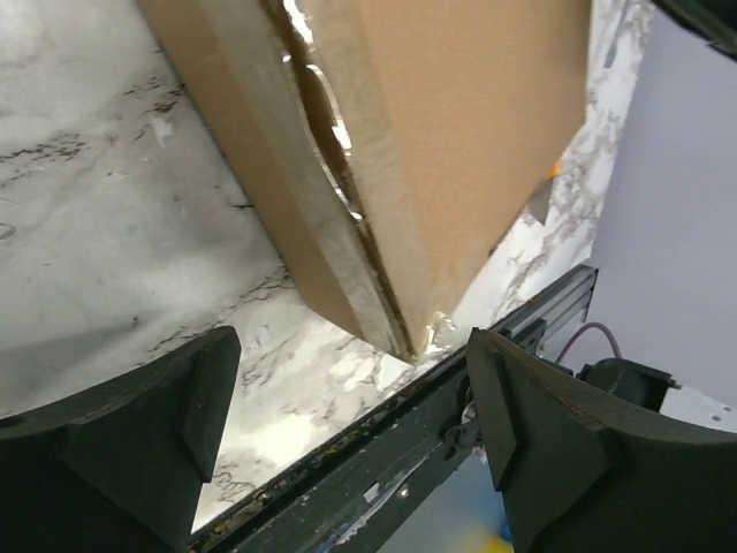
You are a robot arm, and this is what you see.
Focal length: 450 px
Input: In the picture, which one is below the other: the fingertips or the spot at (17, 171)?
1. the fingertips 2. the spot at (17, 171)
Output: 1
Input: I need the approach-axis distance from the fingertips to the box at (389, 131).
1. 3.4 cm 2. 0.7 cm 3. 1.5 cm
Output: 1
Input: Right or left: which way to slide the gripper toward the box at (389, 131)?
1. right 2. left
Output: 1
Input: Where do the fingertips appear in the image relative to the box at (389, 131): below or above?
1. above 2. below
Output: 2
